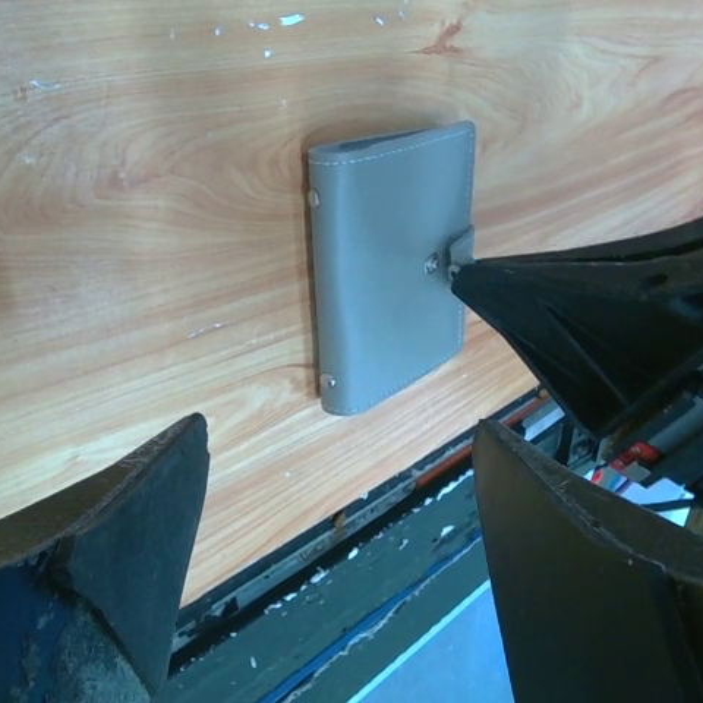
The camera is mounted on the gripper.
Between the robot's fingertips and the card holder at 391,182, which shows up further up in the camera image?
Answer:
In the camera image, the card holder at 391,182 appears further up.
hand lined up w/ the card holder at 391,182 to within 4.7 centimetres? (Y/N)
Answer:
Y
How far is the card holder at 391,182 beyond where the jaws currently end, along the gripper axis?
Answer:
11.3 centimetres or so.
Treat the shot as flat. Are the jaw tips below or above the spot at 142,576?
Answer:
The jaw tips appear above the spot at 142,576 in the shot.
